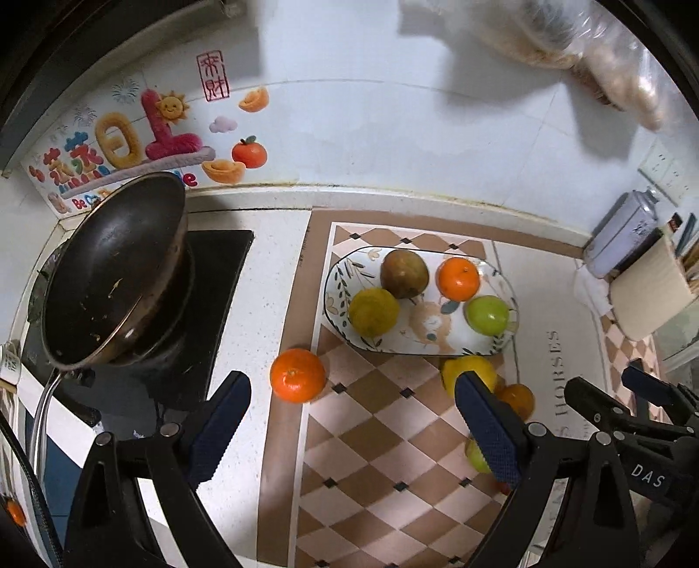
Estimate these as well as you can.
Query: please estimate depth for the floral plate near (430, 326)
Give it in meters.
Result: approx. 0.348 m
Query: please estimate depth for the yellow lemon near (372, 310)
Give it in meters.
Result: approx. 0.302 m
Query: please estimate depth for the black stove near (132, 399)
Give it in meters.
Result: approx. 0.280 m
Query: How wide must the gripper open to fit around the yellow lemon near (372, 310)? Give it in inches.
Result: approx. 2.3 in
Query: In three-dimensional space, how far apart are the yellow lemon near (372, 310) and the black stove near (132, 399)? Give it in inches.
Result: approx. 15.0 in
